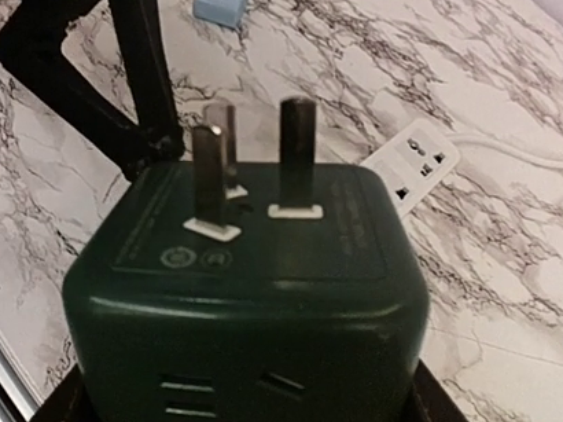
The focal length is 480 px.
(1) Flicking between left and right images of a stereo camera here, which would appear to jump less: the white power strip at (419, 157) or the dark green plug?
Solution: the white power strip
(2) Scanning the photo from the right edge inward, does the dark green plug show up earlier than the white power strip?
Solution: no
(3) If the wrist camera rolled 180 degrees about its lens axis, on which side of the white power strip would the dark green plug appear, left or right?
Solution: right
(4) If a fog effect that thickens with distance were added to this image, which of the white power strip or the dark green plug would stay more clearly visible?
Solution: the dark green plug
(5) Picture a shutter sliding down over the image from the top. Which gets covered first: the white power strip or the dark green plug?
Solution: the white power strip
